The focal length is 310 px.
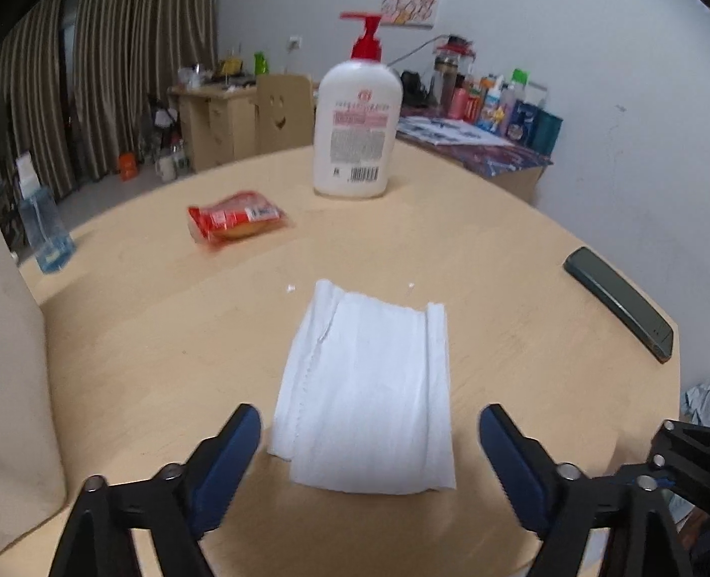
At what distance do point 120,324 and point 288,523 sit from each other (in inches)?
6.70

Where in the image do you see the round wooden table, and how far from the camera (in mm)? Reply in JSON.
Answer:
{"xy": [493, 284], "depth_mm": 237}

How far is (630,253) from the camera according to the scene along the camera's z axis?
0.680m

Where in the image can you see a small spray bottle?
[45,224]

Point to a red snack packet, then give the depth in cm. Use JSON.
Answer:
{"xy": [236, 219], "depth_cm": 23.3}

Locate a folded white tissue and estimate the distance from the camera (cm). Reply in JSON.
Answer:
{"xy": [372, 390], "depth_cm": 15.2}

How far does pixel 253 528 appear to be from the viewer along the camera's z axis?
3.87 inches

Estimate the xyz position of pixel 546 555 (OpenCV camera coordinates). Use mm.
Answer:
(38, 51, 34)

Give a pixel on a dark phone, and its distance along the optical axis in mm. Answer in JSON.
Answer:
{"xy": [618, 302], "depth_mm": 228}

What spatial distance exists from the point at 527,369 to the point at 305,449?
0.485ft

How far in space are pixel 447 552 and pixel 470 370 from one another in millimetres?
107

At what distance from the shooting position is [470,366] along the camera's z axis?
0.175 metres

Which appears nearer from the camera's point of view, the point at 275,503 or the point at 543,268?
the point at 275,503

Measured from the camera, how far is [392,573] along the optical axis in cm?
8.8

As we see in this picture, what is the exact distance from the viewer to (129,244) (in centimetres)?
23.8

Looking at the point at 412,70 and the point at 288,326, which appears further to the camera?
the point at 412,70

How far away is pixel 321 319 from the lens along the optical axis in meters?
0.180

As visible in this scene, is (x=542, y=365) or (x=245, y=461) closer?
(x=245, y=461)

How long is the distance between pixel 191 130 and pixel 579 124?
2.248 m

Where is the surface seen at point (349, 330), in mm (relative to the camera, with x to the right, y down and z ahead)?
(-3, 24, 178)

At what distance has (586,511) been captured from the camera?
0.042 metres

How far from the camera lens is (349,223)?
27.8 cm

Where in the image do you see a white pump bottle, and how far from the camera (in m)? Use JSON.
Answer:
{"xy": [357, 128], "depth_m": 0.253}
